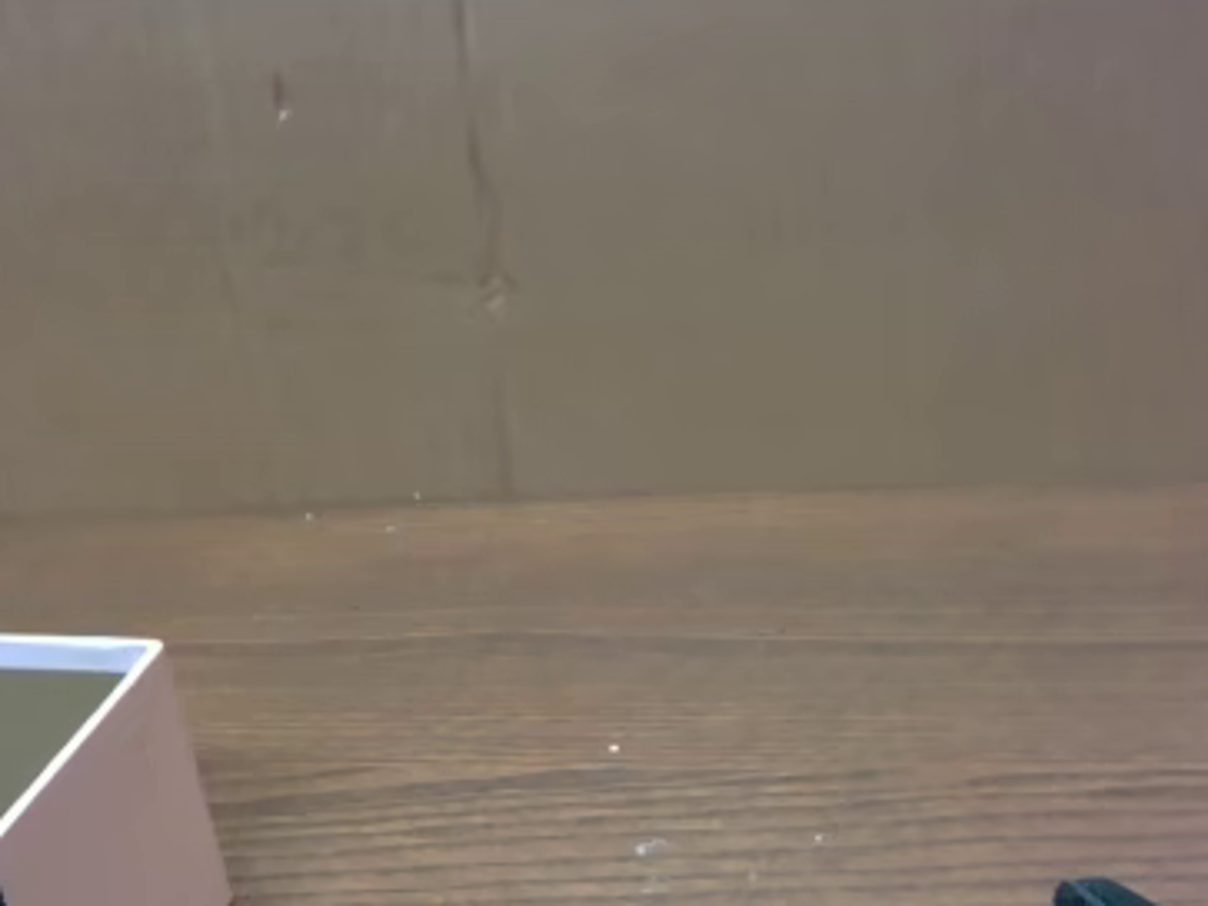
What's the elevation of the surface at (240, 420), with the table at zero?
Approx. 0.059m.
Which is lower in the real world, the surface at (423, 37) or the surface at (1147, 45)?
The surface at (1147, 45).
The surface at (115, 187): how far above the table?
Approx. 0.195m.
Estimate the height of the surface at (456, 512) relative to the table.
Approx. 0.000m.
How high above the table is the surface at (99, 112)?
Approx. 0.233m.
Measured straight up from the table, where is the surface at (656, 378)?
Approx. 0.070m.
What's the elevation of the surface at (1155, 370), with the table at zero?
Approx. 0.062m.
